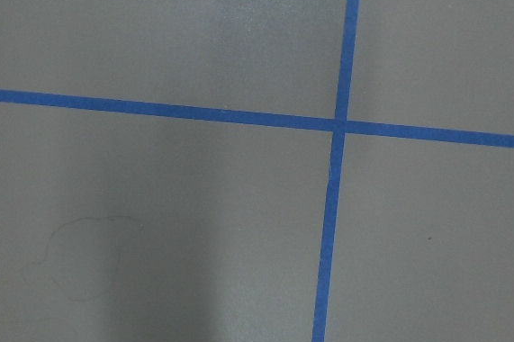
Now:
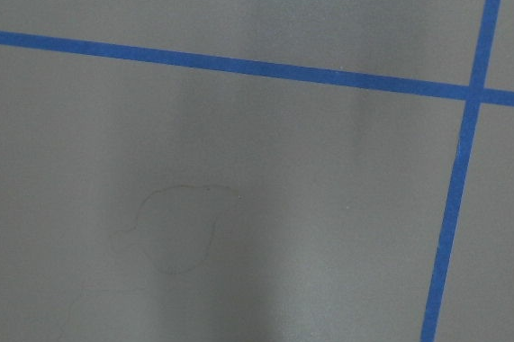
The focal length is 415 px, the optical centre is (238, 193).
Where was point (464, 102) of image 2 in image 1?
[331, 132]
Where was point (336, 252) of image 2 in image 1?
[231, 270]
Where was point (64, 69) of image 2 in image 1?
out of view
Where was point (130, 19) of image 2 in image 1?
[34, 67]
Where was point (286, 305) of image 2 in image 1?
[190, 322]
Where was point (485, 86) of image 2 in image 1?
[348, 119]
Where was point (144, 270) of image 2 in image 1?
[55, 298]
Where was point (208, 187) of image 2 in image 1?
[112, 217]
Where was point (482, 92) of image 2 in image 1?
[345, 123]
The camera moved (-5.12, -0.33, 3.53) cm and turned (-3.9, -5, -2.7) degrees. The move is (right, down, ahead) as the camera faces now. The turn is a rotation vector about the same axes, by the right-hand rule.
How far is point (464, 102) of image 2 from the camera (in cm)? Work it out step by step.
Match in image 1: (331, 132)
Lens distortion: small
With the camera's turn undone = (331, 132) rotated by (3.9, 5, 2.7) degrees = (375, 106)
Disparity in x = 375 - 464 = -89 px
Pixels from centre = 375 - 238 = 137 px
Depth = (focal length * move right - pixels from centre * move ahead) / disparity = (415 * (-5.12) - 137 * 3.53) / (-89) = (-2124.8 - 483.61) / (-89) = -2608.41 / (-89) = 29.3 cm
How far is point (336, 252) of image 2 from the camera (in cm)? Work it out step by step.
Match in image 1: (231, 270)
Lens distortion: small
With the camera's turn undone = (231, 270) rotated by (3.9, 5, 2.7) degrees = (264, 242)
Disparity in x = 264 - 336 = -72 px
Pixels from centre = 264 - 238 = 26 px
Depth = (focal length * move right - pixels from centre * move ahead) / disparity = (415 * (-5.12) - 26 * 3.53) / (-72) = (-2124.8 - 91.78) / (-72) = -2216.58 / (-72) = 30.8 cm
